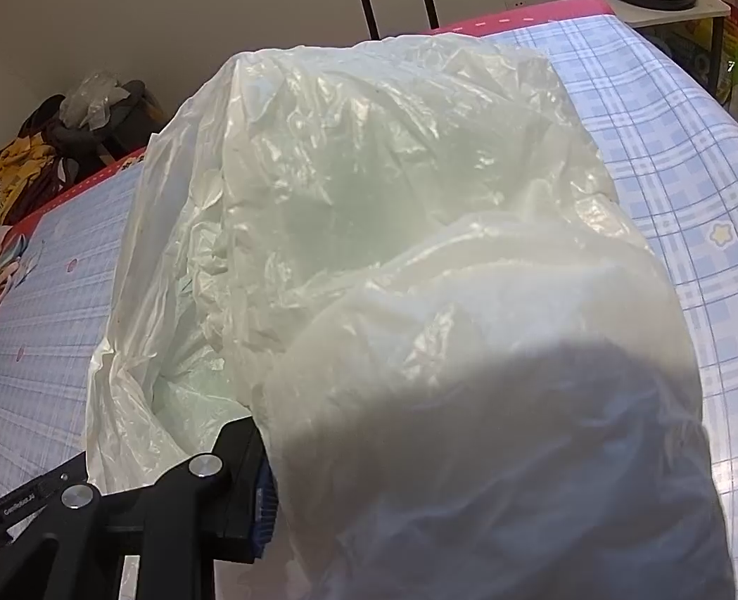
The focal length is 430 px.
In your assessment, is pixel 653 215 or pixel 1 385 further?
pixel 1 385

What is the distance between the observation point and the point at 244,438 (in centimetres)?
8.5

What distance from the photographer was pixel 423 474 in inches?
2.80

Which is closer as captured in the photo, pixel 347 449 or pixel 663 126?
pixel 347 449

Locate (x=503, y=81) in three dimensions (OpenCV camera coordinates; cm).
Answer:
(4.9, -7.6, 13.4)

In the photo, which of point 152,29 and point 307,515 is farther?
point 152,29

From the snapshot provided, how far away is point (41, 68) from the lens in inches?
41.18

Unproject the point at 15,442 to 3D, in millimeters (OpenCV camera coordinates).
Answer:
(-445, 193, 392)

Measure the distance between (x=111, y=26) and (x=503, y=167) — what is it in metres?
1.465

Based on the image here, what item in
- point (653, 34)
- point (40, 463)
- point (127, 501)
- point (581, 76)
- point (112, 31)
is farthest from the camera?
point (112, 31)

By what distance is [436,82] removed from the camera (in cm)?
13.1

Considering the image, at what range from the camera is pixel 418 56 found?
0.138 m

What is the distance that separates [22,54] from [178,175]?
1.656m

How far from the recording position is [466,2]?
1.059 metres

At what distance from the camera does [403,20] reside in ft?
3.618

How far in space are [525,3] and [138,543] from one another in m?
1.485

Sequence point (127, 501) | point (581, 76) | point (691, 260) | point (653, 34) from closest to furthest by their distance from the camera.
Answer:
1. point (127, 501)
2. point (691, 260)
3. point (581, 76)
4. point (653, 34)

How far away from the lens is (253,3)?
3.327 ft

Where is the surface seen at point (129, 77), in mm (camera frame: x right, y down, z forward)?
(-804, -744, 1154)

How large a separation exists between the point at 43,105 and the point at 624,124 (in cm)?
158.3

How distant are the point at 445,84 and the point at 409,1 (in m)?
1.223

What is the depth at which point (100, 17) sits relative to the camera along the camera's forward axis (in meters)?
0.958

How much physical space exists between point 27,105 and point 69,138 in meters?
0.448
